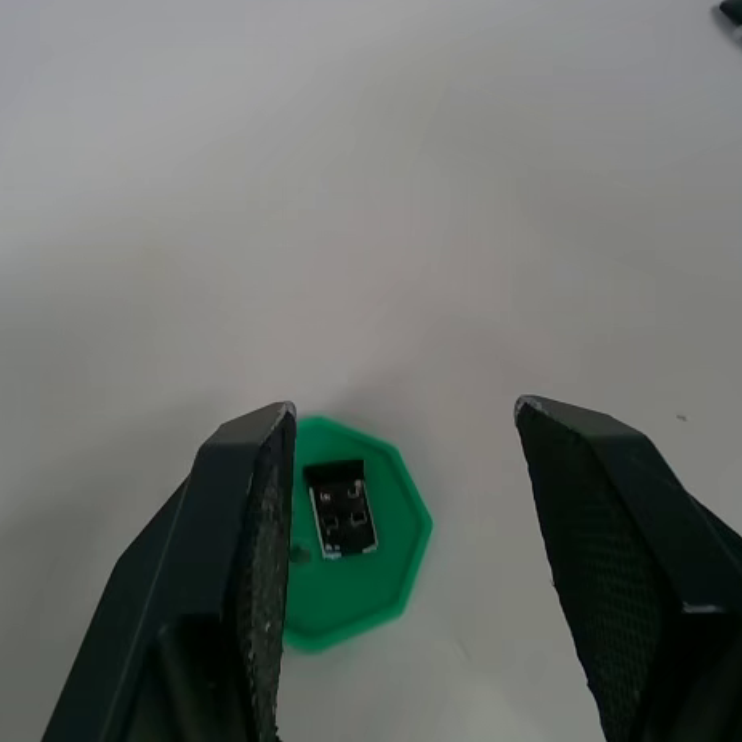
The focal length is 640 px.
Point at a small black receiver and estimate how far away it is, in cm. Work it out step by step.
Pixel: (340, 510)
Opposite edges: (332, 461), (348, 554)
Apparent size = √((348 - 332)² + (554 - 461)²) = 94 px
True size ≈ 2.0 cm
Depth = focal length × true size / apparent size = 640 × 2.0 / 94 = 13.6 cm
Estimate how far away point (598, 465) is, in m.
0.071
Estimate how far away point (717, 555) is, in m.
0.061
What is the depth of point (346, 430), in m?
0.148
